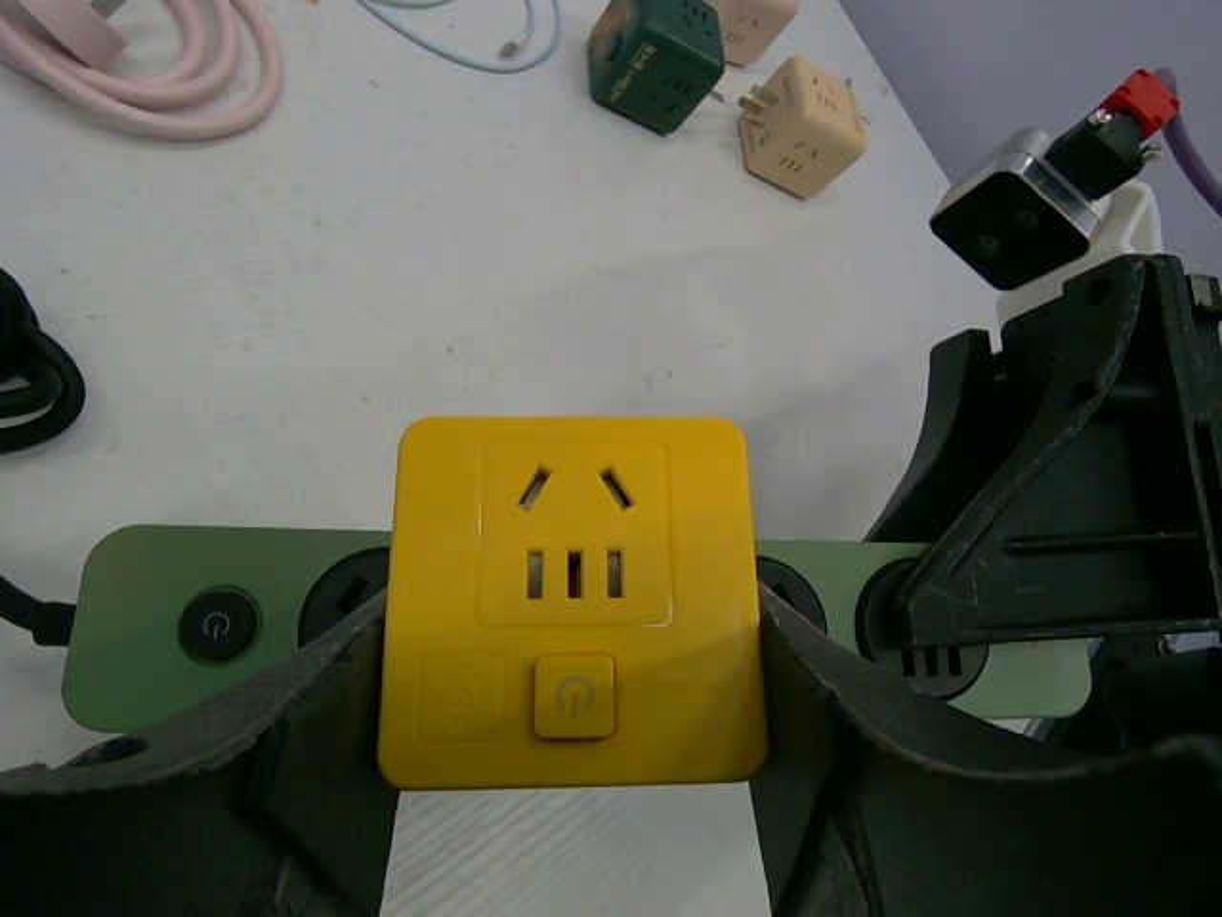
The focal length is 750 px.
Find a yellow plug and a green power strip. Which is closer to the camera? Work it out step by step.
Yellow plug: at (575, 606), depth ≈ 11.3 cm
Green power strip: at (188, 610), depth ≈ 16.2 cm
Depths: 11.3 < 16.2
Closer: yellow plug
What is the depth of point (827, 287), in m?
0.485
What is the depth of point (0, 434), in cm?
20.5
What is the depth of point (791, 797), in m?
0.101
